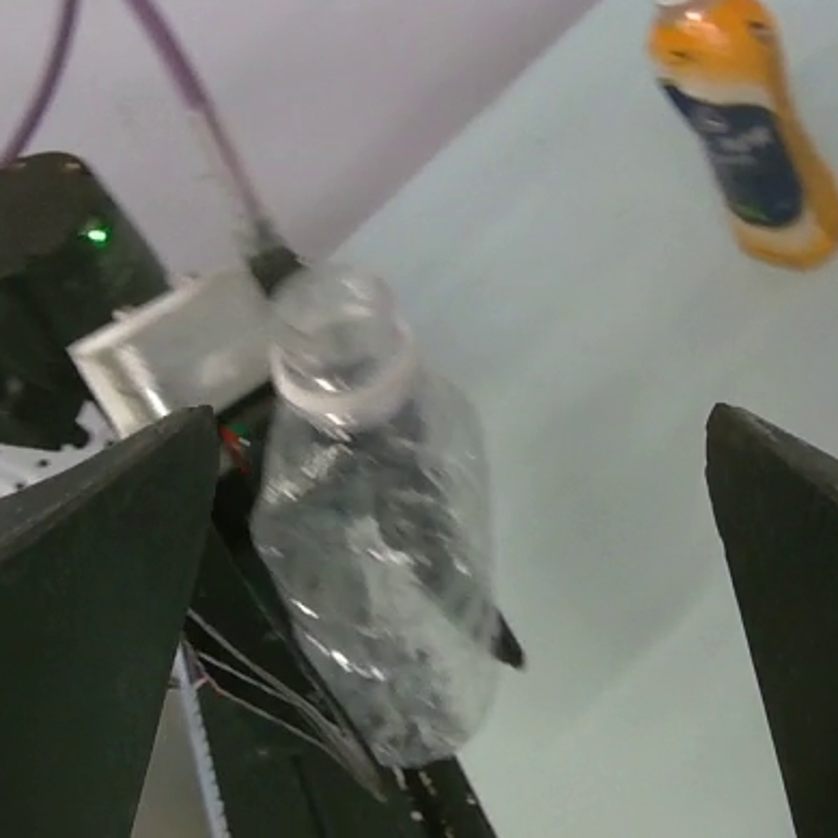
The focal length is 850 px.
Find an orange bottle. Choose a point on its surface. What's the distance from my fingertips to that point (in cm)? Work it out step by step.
Where the fingertips would meet: at (459, 421), depth ≈ 14.9 cm
Orange bottle: at (711, 39), depth ≈ 40.6 cm
Ahead = object depth - fingertip depth = 40.6 - 14.9 = 25.7 cm
Right of the fingertips ≈ 12.0 cm
Down from the fingertips ≈ -15.5 cm
Distance = sqrt(ahead^2 + right^2 + down^2) = sqrt(25.7^2 + 12.0^2 + (-15.5)^2) = 32.3 cm
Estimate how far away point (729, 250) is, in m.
0.561
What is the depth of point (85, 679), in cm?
9.9
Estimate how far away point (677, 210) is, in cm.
61.0
